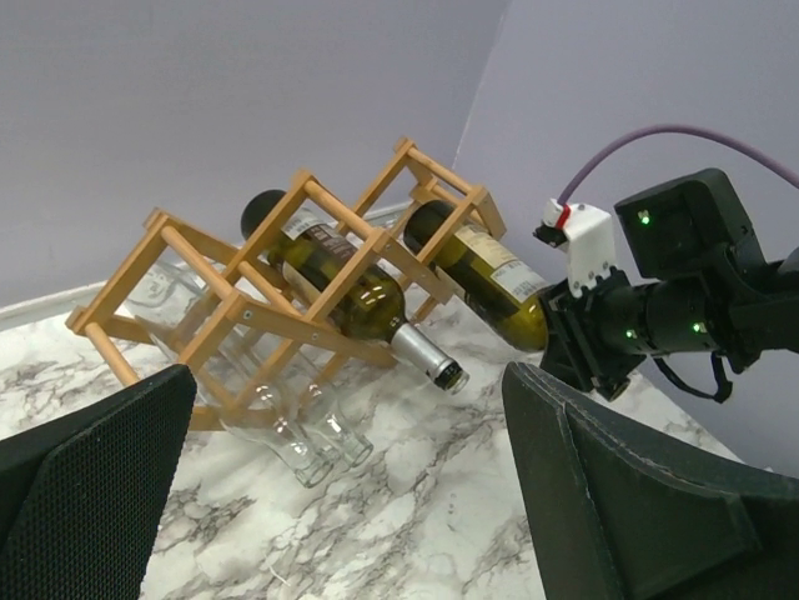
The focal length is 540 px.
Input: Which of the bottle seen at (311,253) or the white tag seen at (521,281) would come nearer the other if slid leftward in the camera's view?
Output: the white tag
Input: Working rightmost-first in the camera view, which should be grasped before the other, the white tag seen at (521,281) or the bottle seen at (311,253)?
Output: the white tag
